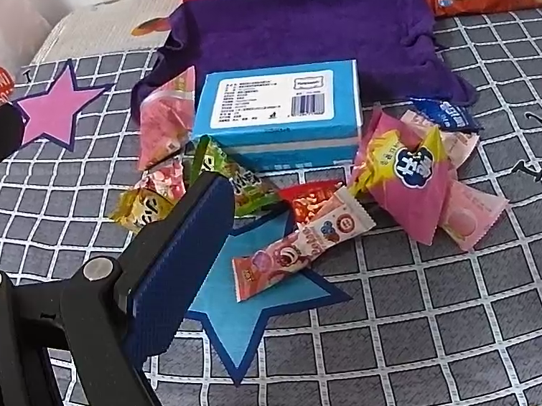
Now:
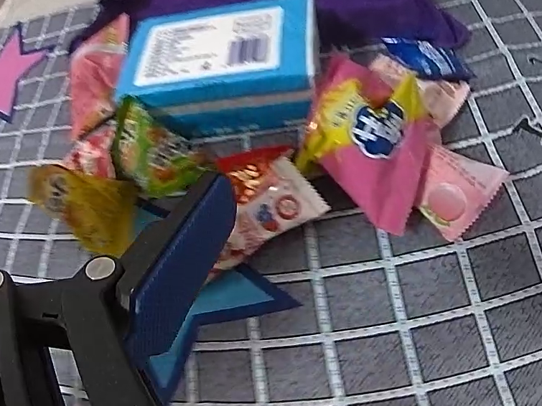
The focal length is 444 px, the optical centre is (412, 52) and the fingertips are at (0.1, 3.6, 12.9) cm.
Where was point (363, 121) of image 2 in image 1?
[404, 161]
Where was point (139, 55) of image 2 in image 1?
[212, 103]
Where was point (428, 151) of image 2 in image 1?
[449, 185]
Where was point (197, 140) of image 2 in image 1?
[260, 174]
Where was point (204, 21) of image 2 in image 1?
[266, 78]
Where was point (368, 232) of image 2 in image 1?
[403, 244]
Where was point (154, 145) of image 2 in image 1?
[230, 176]
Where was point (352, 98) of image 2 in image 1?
[395, 144]
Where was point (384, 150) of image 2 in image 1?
[419, 182]
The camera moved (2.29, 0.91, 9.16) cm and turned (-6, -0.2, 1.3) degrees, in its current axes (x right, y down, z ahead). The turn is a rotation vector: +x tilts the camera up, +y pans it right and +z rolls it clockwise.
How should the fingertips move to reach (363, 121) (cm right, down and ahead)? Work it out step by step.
In image 1: (404, 161)
Lens distortion: small
Corrected for the turn = (404, 161) rotated by (6, 0.2, -1.3) degrees = (408, 113)
Disparity in x = 408 - 363 = 45 px
Pixels from centre = 408 - 412 = -4 px
Depth = (focal length * move right - pixels from centre * move ahead) / disparity = (444 * 2.29 - (-4) * 9.16) / 45 = (1016.76 - (-36.64)) / 45 = 1053.4 / 45 = 23.4 cm
Right of the camera = (x - centre x) * depth / focal length = (363 - 412) * 23.4 / 444 = -2.6 cm
Down from the camera = (y - centre y) * depth / focal length = (121 - 52) * 23.4 / 444 = 3.6 cm
From the fingertips = (right, down, depth) - fingertips = (-2.6, 3.6, 23.4) - (0.1, 3.6, 12.9) = (-2.7, 0.0, 10.5) cm
Between the fingers? no
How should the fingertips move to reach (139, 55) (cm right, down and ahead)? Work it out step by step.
In image 1: (212, 103)
Lens distortion: too large to triangulate
Depth by eye: about 29.3 cm
Right of the camera: about -20.8 cm
Down from the camera: about 0.2 cm
From the fingertips = (right, down, depth) - fingertips = (-20.8, 0.2, 29.3) - (0.1, 3.6, 12.9) = (-20.9, -3.4, 16.4) cm
Between the fingers? no
